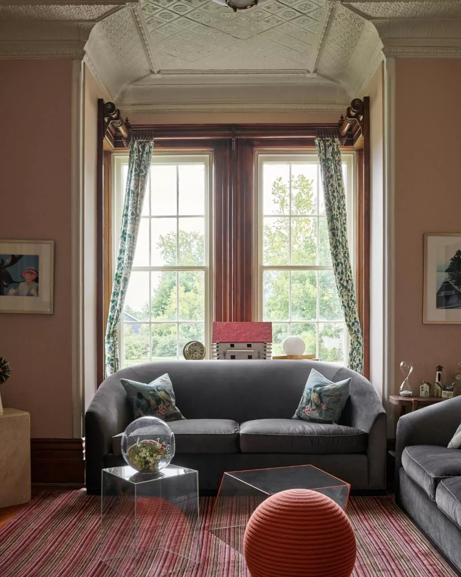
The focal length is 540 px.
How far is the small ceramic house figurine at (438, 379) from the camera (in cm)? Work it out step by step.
Edges: (438, 365), (437, 397)
Physical size ≈ 26.1 cm
Size in pixels = √((438 − 437)² + (397 − 365)²) = 32 px
Distance from the camera = focal length × physical size / size in pixels = 540 × 26.1 / 32 = 440.4 cm
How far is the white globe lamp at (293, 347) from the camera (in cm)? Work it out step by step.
Edges: (282, 346), (305, 346)
Physical size ≈ 23.3 cm
Size in pixels = 305 − 282 = 23 px
Distance from the camera = focal length × physical size / size in pixels = 540 × 23.3 / 23 = 547.0 cm
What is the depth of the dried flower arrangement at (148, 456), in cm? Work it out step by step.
Edges: (126, 454), (169, 454)
Physical size ≈ 24.9 cm
Size in pixels = 169 − 126 = 43 px
Distance from the camera = focal length × physical size / size in pixels = 540 × 24.9 / 43 = 312.7 cm
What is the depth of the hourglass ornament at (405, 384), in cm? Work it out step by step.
Edges: (406, 362), (405, 396)
Physical size ≈ 28.4 cm
Size in pixels = √((406 − 405)² + (396 − 362)²) = 34 px
Distance from the camera = focal length × physical size / size in pixels = 540 × 28.4 / 34 = 451.1 cm
